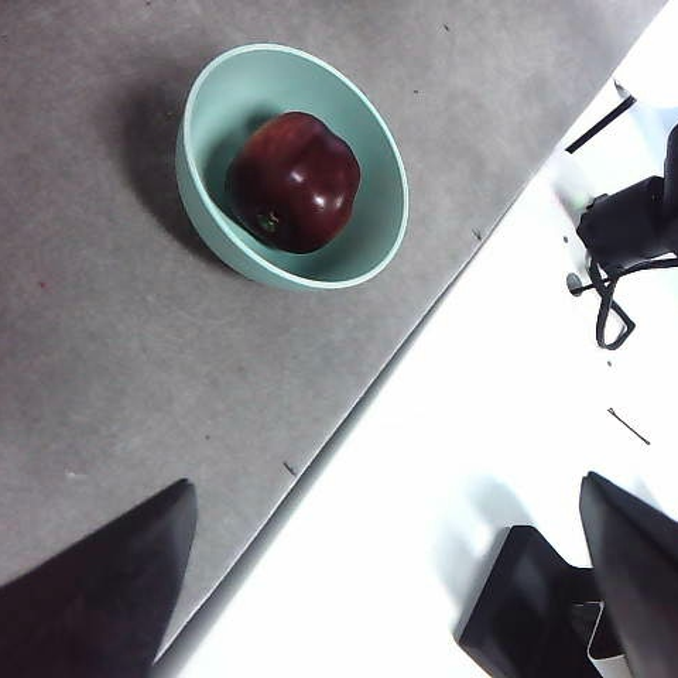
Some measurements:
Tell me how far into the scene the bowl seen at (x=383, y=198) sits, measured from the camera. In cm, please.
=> 34.8
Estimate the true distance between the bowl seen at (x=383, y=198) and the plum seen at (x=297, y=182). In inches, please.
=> 2.3
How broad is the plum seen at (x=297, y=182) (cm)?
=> 6.1
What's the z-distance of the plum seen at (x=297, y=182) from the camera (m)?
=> 0.306
